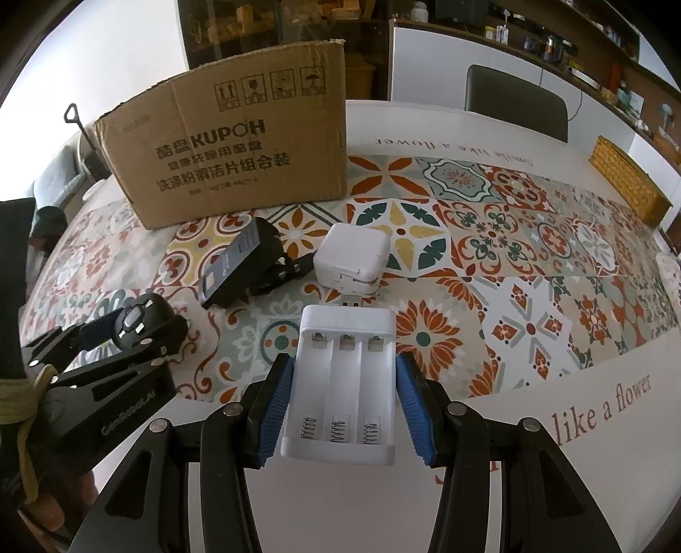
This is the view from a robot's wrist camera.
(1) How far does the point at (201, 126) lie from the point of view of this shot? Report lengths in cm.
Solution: 15.3
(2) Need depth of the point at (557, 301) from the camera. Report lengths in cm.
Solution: 17.3
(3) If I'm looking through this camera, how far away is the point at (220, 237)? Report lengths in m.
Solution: 0.221
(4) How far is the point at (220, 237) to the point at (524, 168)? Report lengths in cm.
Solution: 43.2
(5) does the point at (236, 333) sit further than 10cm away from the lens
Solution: Yes.
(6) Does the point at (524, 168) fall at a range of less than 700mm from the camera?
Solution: Yes.
